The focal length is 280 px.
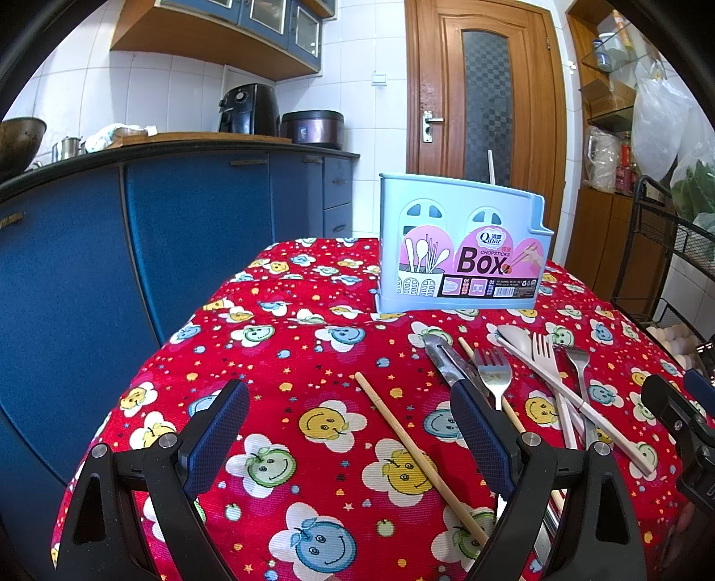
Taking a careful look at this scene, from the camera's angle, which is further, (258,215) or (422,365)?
(258,215)

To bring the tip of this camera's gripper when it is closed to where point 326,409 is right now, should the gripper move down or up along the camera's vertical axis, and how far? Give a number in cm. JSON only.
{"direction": "down", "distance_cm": 2.9}

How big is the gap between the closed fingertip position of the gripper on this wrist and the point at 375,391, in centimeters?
5.8

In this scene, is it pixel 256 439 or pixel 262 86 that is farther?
pixel 262 86

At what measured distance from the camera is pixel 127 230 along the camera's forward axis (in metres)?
0.366

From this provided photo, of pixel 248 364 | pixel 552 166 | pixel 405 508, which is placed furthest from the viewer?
pixel 552 166

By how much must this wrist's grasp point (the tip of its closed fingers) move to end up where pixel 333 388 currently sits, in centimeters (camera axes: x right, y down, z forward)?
(-1.2, 2.1, 5.0)

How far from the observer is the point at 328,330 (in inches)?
8.93

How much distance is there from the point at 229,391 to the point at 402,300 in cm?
20.3

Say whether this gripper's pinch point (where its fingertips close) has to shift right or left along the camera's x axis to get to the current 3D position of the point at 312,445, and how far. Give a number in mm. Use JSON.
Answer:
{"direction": "left", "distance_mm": 22}

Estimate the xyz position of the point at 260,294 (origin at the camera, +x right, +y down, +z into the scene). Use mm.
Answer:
(-109, -14, 316)

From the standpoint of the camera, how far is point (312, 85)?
47.23 inches

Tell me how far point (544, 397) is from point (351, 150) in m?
1.501

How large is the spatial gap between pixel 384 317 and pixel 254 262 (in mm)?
267

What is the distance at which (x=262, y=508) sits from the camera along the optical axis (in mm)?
103

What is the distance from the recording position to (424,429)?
0.488 feet

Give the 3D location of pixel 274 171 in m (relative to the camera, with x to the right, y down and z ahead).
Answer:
(-0.234, -0.408, 0.742)

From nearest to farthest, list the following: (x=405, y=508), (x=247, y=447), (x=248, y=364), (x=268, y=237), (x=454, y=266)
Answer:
(x=405, y=508) → (x=247, y=447) → (x=248, y=364) → (x=454, y=266) → (x=268, y=237)

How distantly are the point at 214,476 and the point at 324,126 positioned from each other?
1.327 m

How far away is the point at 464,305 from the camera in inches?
10.44

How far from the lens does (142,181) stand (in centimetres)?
35.4

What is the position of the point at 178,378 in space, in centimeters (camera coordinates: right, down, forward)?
(-13.2, 5.5, 17.5)

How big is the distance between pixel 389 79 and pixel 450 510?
5.369 ft

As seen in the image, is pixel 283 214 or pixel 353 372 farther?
pixel 283 214

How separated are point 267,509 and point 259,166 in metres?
0.780

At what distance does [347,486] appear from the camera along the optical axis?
11.6 centimetres

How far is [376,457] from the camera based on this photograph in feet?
0.428
